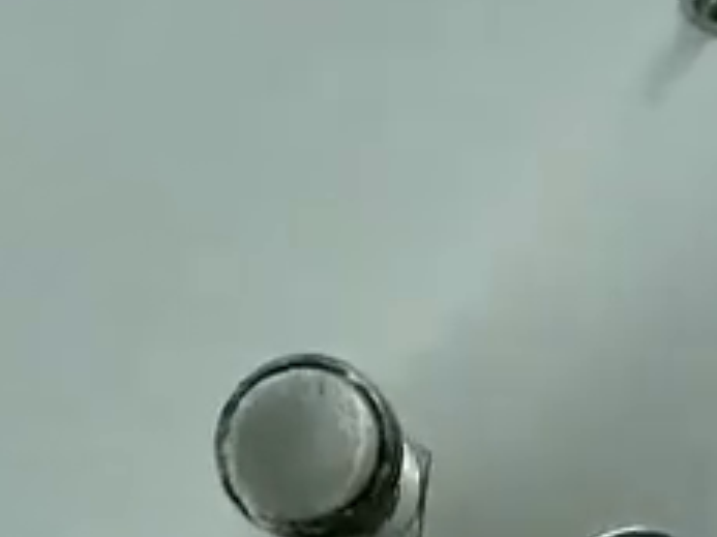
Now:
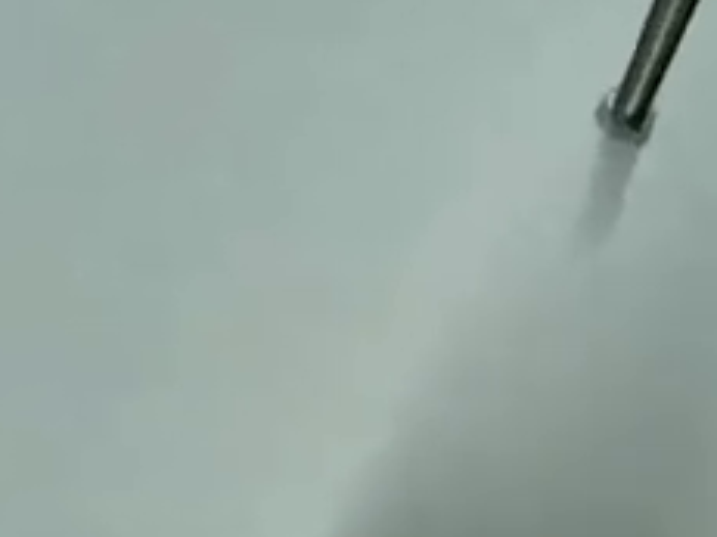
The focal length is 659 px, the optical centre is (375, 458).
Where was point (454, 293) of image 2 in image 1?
[513, 100]
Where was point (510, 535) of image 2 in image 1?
[524, 323]
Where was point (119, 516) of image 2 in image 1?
[130, 233]
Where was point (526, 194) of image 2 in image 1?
[598, 41]
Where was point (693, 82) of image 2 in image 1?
out of view
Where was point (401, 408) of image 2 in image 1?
[439, 182]
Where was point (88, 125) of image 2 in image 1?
out of view
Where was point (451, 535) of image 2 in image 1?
[463, 308]
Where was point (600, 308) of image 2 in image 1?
[651, 149]
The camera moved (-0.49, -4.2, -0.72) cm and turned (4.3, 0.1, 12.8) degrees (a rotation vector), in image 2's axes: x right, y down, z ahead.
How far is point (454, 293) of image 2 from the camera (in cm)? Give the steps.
In image 1: (513, 100)
Lens distortion: too large to triangulate
Depth by eye ≈ 15.5 cm
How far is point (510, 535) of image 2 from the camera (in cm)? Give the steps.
In image 1: (524, 323)
Lens distortion: small
Corrected for the turn = (524, 323) rotated by (-4.3, -0.1, -12.8) degrees = (493, 345)
Shift in y = 345 - 535 = -190 px
Pixels from centre = 345 - 458 = -113 px
Depth = (focal length × move down - pixels from centre × move ahead) / shift = (659 × (-4.2) - (-113) × (-0.72)) / (-190) = (-2767.8 - 81.36) / (-190) = -2849.16 / (-190) = 15.0 cm
